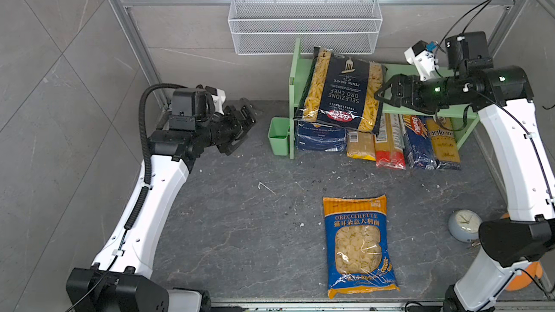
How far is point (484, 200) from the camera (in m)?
0.962
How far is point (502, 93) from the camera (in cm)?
48.2
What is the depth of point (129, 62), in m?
1.036
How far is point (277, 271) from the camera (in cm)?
83.3
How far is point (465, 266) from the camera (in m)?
0.836
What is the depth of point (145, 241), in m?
0.427
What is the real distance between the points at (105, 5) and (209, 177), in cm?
59.2
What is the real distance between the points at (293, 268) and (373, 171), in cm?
40.1
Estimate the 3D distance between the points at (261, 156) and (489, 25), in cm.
85.8
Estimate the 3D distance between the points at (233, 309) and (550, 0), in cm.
112.5
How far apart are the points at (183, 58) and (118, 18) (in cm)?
23.0
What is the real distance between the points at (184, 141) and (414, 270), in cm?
68.8
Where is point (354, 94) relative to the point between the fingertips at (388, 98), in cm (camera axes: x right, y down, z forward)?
-7.0, -1.6, 5.4
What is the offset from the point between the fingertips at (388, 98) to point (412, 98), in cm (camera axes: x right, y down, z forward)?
1.8, 0.8, -11.0
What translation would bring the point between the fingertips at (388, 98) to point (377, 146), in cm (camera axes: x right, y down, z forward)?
1.9, 12.3, 17.8
